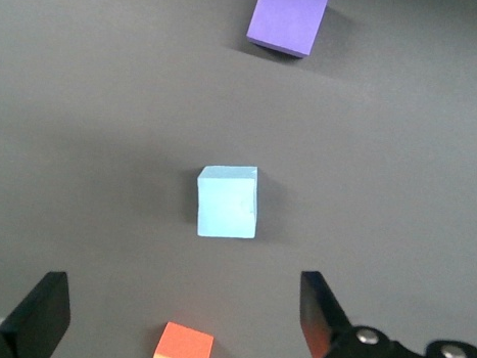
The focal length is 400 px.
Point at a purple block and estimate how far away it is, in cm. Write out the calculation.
Pixel: (289, 8)
Endpoints: (256, 6), (319, 25)
Size in pixels = √((319 - 256)² + (25 - 6)²) = 66 px
Real size ≈ 6.0 cm
Depth = focal length × real size / size in pixels = 400 × 6.0 / 66 = 36.4 cm
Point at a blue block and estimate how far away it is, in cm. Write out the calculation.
Pixel: (226, 187)
Endpoints: (198, 202), (256, 202)
Size in pixels = 256 - 198 = 58 px
Real size ≈ 5.9 cm
Depth = focal length × real size / size in pixels = 400 × 5.9 / 58 = 40.7 cm
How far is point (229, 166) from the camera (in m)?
0.45
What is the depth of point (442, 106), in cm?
40.8
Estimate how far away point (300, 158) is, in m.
0.44
